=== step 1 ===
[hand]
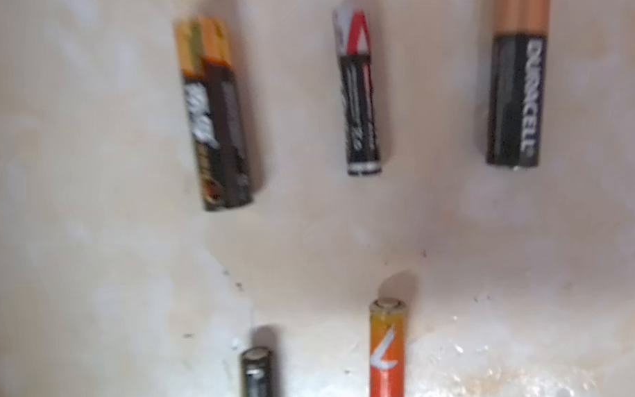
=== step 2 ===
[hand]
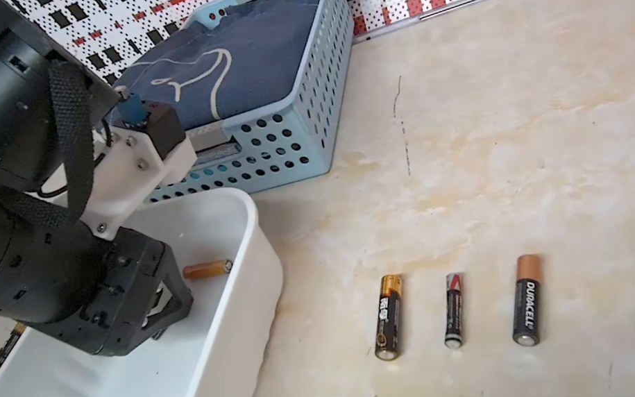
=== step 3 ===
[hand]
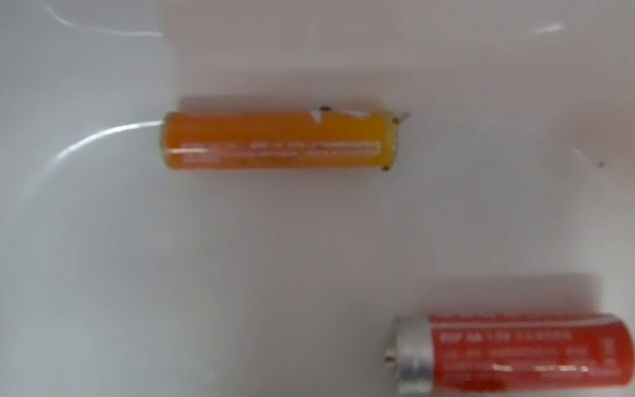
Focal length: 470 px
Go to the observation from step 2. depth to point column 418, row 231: 13.1in.
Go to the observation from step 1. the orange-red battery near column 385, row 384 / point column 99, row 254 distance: 3.8in.
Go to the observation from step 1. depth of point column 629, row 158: 4.8in.
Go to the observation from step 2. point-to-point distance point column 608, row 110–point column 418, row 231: 6.6in.
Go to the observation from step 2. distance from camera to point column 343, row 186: 15.8in.
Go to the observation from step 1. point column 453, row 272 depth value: 5.3in.
